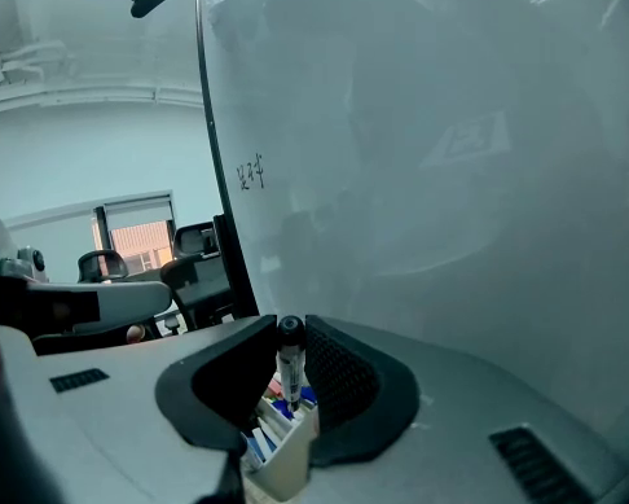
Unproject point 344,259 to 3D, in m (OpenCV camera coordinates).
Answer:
(0.019, 0.005, 0.121)

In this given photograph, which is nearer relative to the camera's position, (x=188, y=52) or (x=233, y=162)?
(x=233, y=162)

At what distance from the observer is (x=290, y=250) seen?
0.506ft

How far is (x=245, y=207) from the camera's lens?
18.2cm

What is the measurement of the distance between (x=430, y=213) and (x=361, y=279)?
0.055 metres

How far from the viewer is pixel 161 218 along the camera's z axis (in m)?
1.763

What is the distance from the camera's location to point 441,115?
0.062m

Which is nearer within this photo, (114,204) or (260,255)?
(260,255)

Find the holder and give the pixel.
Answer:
[280,455]

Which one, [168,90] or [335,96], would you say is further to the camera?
[168,90]

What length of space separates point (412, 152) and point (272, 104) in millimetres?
107

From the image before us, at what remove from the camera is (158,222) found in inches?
68.92

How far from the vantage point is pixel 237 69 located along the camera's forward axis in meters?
0.127

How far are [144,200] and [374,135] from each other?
96.00 inches

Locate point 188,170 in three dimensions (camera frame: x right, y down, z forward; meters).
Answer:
(-1.480, -0.934, 1.871)

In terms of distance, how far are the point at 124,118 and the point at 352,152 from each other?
2730 millimetres

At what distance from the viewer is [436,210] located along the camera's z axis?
0.257ft

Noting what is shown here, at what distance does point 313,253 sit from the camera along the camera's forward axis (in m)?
0.137

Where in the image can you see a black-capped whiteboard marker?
(291,367)
